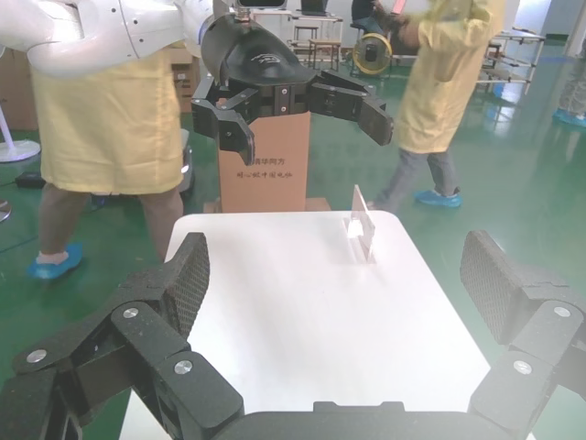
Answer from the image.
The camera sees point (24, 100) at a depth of 2.95 m.
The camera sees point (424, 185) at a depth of 2.59 m.
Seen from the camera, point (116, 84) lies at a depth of 1.10 m.
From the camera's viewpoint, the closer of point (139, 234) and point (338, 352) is point (338, 352).
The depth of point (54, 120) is 1.15 m.
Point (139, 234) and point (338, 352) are 1.62 m apart.
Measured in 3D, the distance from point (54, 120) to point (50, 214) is 0.48 m.
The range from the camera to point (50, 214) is 1.49 m.
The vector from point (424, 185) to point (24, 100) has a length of 2.89 m.
